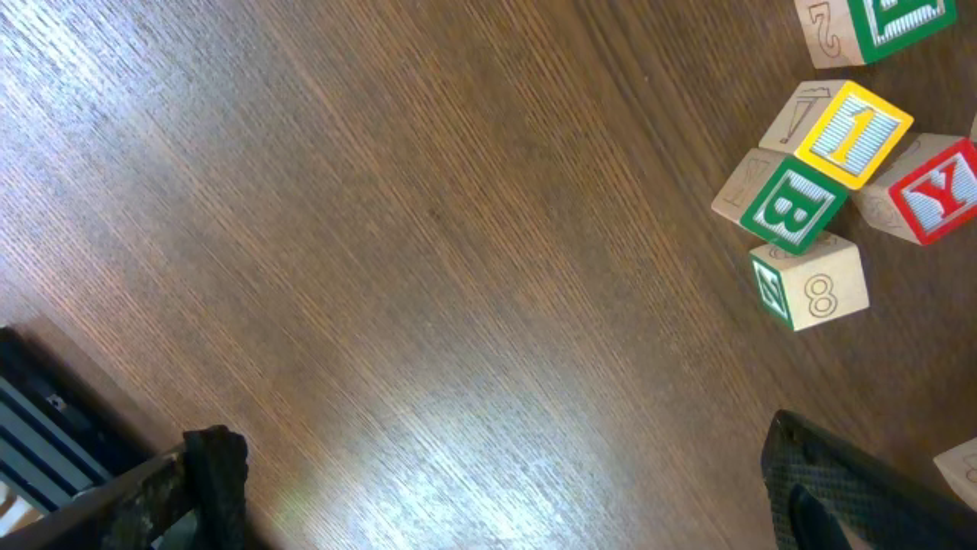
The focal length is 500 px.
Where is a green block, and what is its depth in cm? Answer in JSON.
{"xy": [799, 200], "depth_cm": 18.8}
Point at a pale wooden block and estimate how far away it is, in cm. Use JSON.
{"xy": [812, 283], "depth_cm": 19.8}
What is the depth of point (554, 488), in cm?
28.0
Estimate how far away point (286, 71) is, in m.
0.212
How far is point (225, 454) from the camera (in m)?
0.082
